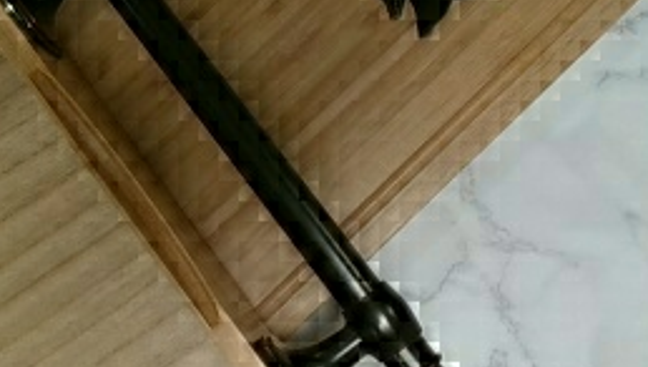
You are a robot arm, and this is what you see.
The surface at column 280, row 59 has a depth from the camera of 44.3 cm.
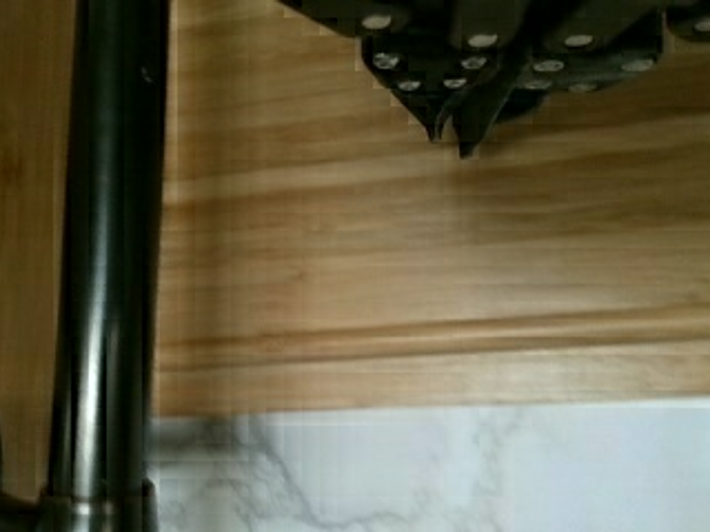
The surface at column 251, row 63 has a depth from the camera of 22.9 cm.
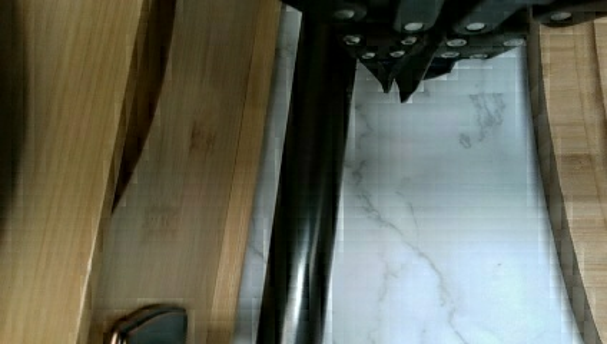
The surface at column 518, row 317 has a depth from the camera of 19.8 cm.
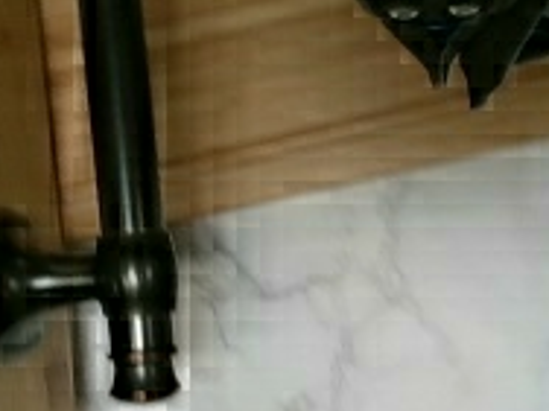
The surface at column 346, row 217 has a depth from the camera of 38.6 cm.
